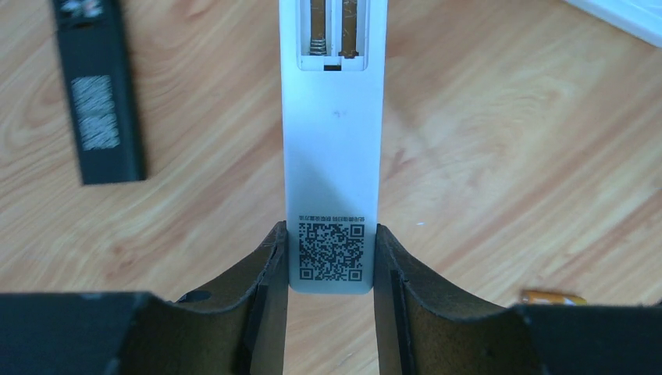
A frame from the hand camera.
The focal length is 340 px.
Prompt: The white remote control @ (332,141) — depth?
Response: 11.9 cm

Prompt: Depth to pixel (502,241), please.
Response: 23.2 cm

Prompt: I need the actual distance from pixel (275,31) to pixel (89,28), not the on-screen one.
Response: 10.5 cm

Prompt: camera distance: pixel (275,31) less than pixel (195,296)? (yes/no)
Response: no

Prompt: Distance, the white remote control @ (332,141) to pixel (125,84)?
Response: 15.2 cm

